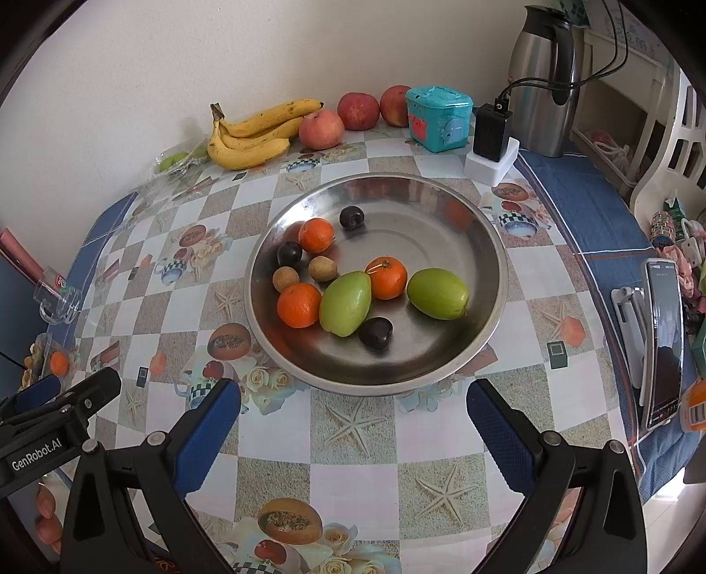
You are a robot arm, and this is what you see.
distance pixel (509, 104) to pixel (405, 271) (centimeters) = 38.4
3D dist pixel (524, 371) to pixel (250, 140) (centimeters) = 53.3
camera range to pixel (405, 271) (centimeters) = 22.6
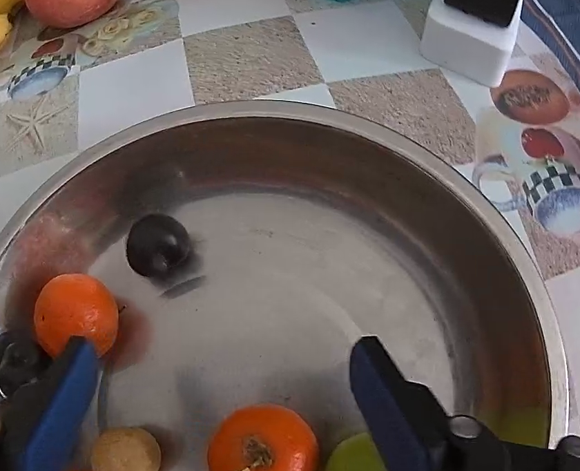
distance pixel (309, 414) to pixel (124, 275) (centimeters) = 9.7
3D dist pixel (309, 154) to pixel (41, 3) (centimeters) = 21.0
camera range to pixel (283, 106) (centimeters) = 16.3
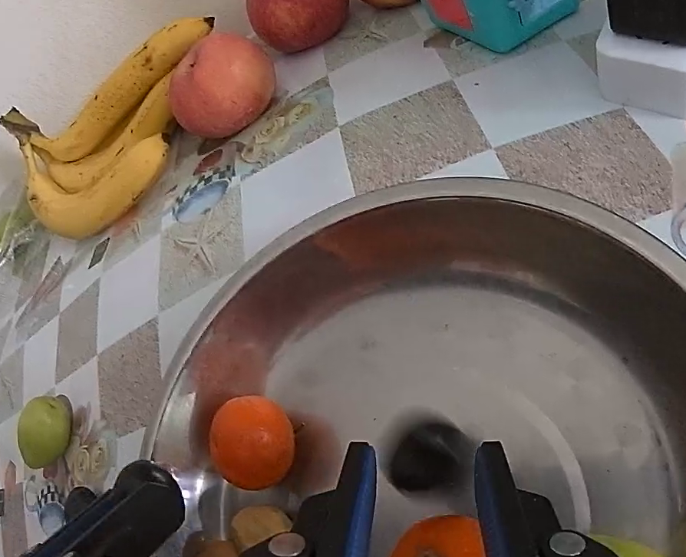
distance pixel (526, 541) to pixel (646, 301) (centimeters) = 8.9
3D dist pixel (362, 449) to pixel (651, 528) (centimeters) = 9.5
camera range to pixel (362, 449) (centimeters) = 11.2
